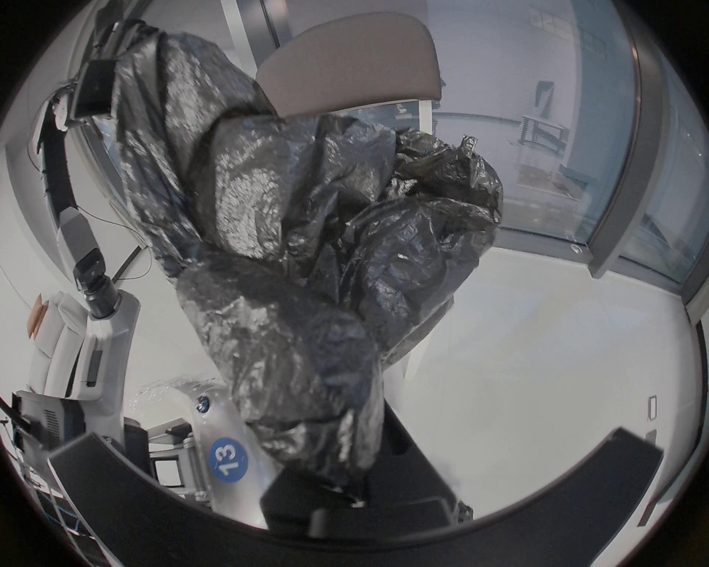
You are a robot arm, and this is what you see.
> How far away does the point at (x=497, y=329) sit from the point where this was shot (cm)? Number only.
55.7
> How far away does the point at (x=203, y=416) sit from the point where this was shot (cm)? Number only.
30.4
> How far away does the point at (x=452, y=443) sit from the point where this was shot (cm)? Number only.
39.2
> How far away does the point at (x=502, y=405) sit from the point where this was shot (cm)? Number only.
41.3
